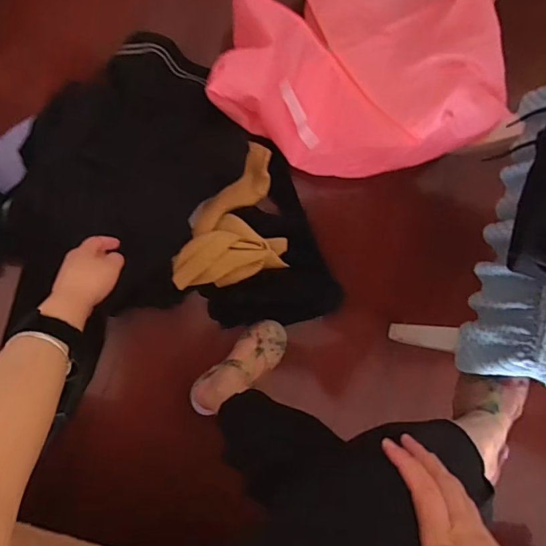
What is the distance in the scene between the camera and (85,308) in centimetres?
43.4

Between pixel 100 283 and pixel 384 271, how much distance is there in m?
0.724

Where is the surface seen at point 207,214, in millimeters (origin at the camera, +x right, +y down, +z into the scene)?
(-125, -112, 818)

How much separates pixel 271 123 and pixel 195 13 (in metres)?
0.310

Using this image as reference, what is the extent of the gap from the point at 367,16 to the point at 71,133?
62.0cm

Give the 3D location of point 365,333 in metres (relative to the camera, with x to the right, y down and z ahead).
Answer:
(0.210, 0.137, 1.052)

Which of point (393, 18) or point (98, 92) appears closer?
point (98, 92)

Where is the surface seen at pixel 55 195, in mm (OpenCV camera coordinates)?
(-371, -132, 710)

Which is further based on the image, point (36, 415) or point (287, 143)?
point (287, 143)

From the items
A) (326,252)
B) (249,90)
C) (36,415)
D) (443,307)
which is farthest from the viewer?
(326,252)

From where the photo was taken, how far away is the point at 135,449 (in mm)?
847

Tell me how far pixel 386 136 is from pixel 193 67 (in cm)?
38.8

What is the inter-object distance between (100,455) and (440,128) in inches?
33.84

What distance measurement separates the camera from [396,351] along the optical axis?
1015mm

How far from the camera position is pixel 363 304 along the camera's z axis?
3.445 ft

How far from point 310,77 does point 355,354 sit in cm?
61.8

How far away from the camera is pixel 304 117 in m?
0.862

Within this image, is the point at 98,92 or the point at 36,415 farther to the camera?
the point at 98,92

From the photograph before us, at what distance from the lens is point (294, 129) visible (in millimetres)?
854

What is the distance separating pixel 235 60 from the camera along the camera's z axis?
29.49 inches

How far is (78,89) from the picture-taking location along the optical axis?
72.6 centimetres

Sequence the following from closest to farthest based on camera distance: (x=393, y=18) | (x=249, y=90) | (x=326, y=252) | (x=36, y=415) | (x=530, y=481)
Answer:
(x=36, y=415) → (x=249, y=90) → (x=393, y=18) → (x=326, y=252) → (x=530, y=481)

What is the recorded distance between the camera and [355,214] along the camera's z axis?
105.2 cm
